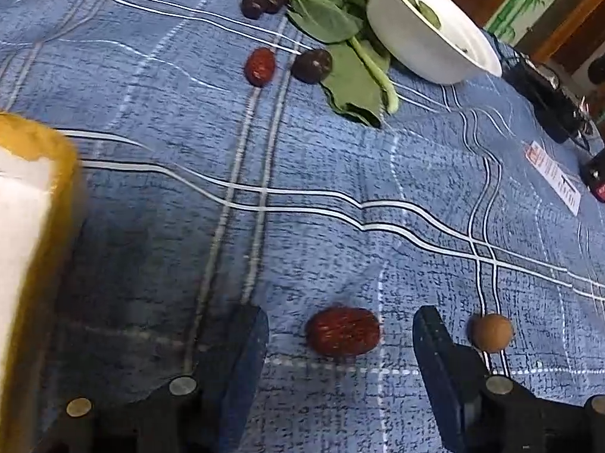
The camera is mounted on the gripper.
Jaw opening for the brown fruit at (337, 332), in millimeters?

20 mm

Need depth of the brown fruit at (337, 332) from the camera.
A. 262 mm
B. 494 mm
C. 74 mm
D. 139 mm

D.

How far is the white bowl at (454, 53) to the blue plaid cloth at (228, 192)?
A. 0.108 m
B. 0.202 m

B.

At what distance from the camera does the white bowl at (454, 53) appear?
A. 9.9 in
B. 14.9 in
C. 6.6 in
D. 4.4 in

A.

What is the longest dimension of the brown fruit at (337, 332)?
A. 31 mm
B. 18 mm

A.

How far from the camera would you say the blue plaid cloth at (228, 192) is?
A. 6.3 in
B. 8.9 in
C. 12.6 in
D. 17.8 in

A.

